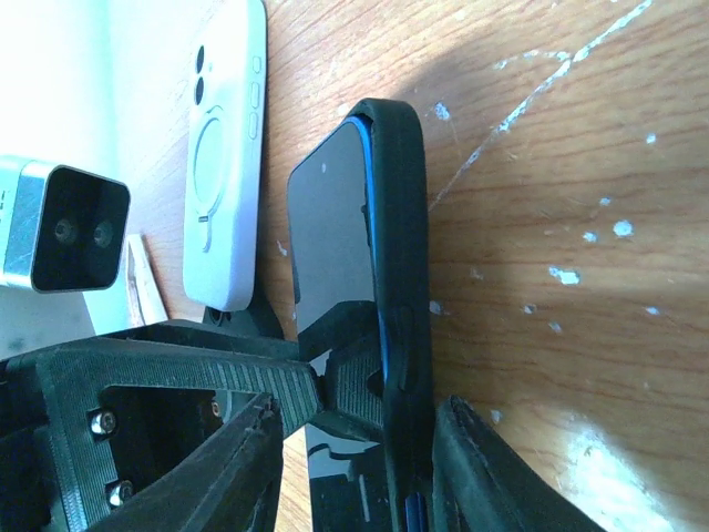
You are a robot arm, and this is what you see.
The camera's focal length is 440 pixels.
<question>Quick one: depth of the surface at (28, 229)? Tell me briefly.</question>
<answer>The depth is 13.8 centimetres.</answer>
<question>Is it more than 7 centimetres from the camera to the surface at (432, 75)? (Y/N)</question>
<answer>Y</answer>
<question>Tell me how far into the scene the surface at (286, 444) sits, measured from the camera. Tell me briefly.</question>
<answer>The camera is 21.3 centimetres from the surface at (286, 444).</answer>
